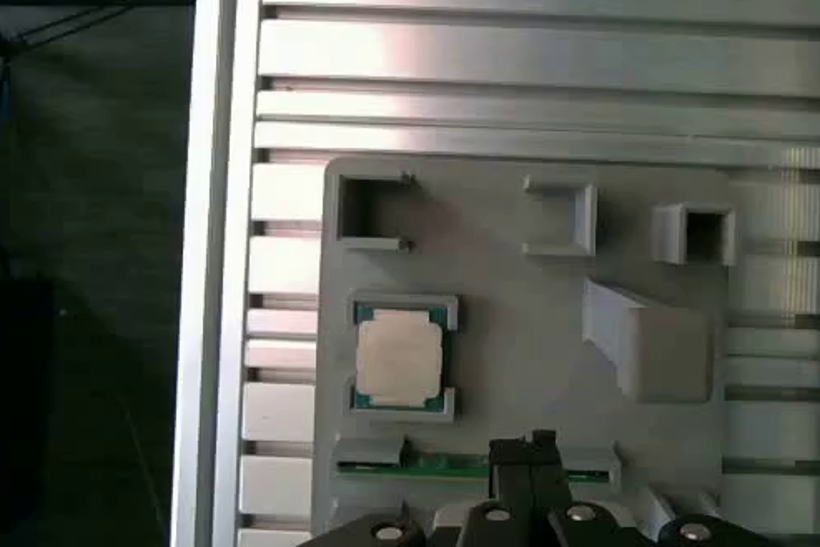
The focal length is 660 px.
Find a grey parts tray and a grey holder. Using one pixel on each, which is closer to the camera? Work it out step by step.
Grey parts tray: pixel (579, 335), depth ≈ 34.4 cm
Grey holder: pixel (657, 343), depth ≈ 20.8 cm
Depths: 20.8 < 34.4
Answer: grey holder
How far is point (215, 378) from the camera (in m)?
0.353
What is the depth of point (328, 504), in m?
0.340
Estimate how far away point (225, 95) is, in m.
0.357
